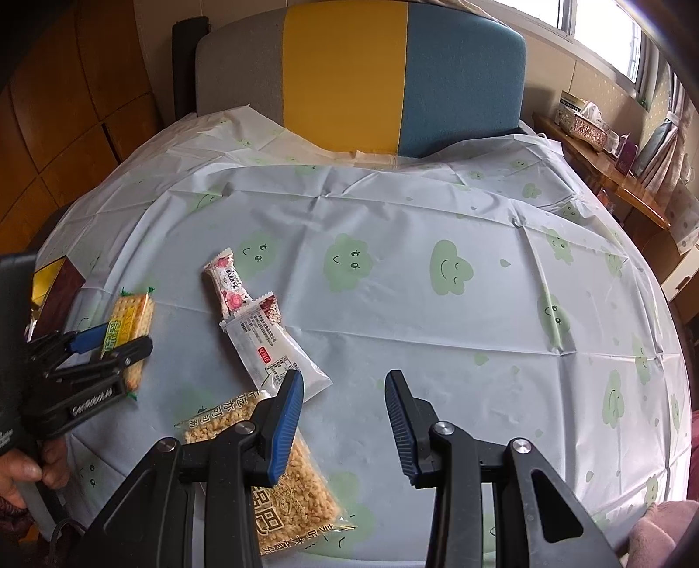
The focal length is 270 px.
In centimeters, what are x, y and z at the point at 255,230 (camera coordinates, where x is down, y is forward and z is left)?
(-8.1, 27.1, 9.5)

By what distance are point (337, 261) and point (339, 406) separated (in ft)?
0.43

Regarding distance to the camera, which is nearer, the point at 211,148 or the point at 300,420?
the point at 300,420

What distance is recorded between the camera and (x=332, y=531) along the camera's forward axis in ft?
0.38

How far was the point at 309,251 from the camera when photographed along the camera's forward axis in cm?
25.3

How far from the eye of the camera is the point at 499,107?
0.54 meters

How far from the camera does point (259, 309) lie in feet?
0.67

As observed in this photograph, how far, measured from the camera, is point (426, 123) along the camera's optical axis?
2.102 feet

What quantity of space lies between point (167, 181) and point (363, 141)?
0.60 m

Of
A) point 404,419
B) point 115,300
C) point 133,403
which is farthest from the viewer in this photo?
point 115,300

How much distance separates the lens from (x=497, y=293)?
0.23 m

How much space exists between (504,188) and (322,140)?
1.867 feet

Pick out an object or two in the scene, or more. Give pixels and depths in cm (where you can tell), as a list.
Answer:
- white pack [275,350]: 18.8 cm
- green-edged cracker pack [131,315]: 19.1 cm
- wooden shelf [608,164]
- puffed-rice crisp pack [303,501]: 12.3 cm
- pink flowered bar [227,284]: 21.7 cm

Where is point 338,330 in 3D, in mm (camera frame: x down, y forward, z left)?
(20, 211, 4)

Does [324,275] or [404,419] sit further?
[324,275]

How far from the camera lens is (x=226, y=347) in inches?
7.89

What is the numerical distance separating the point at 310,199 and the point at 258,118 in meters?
0.59

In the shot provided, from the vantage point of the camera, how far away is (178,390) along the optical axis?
17.8 centimetres
